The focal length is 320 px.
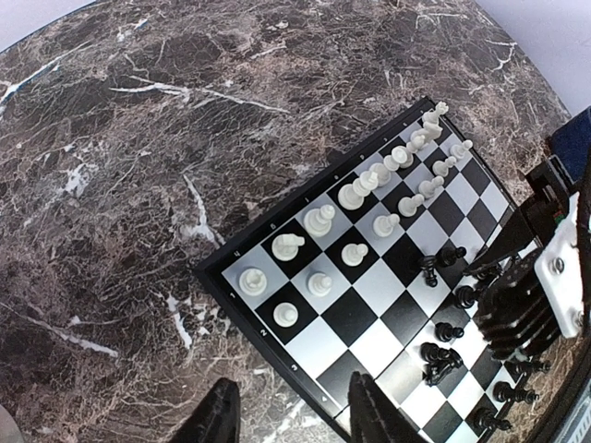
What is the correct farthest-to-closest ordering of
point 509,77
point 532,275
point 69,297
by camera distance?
point 509,77 > point 69,297 > point 532,275

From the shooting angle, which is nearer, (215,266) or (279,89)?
(215,266)

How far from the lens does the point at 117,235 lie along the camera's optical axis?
0.706 feet

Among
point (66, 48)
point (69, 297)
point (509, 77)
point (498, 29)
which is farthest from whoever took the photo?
point (498, 29)

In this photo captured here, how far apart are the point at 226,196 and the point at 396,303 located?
15.1 cm

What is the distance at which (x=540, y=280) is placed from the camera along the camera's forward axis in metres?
0.094

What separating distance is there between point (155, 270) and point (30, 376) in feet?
0.467

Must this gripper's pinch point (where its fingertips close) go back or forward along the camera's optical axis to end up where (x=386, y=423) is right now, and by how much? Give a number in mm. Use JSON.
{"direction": "back", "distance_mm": 29}

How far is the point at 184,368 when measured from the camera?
0.198 metres

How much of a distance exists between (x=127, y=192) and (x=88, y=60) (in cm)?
16.7

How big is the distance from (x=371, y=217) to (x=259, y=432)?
0.596 feet

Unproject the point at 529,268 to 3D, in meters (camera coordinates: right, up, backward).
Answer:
(0.097, -0.018, -0.101)

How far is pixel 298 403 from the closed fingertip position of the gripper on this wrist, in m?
0.136

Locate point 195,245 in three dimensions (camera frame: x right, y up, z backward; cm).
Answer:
(-6.7, -1.7, -22.4)

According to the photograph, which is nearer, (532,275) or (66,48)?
(532,275)

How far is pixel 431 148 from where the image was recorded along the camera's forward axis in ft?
0.883

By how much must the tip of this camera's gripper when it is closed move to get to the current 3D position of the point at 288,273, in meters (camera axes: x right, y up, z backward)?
(-0.002, 0.020, -0.121)

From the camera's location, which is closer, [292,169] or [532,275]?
[532,275]

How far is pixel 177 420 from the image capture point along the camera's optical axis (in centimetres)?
18.6

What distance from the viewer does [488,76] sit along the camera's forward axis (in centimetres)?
35.6

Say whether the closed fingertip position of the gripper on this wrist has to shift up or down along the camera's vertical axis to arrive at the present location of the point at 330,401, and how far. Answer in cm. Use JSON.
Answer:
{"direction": "down", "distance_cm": 6.9}

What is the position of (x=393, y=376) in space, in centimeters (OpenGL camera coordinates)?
(7.8, -11.2, -20.5)

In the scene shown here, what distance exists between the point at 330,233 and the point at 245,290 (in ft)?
0.240

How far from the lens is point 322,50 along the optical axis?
30.3 centimetres

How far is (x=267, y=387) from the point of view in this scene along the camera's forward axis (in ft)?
0.671

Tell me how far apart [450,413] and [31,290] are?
34.8 centimetres

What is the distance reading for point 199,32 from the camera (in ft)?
0.930
